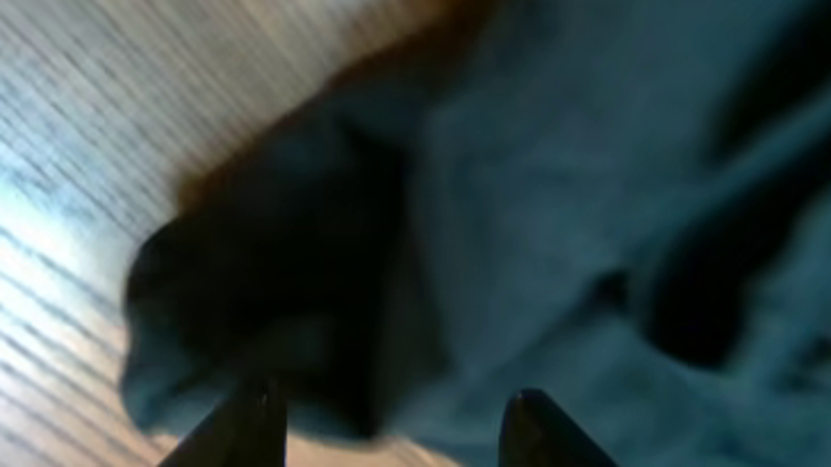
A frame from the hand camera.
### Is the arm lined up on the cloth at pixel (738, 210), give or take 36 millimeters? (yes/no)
No

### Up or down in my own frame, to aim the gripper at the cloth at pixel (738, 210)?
Down

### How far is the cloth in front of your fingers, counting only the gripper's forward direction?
Approx. 88 millimeters

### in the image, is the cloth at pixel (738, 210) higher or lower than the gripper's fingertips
Higher

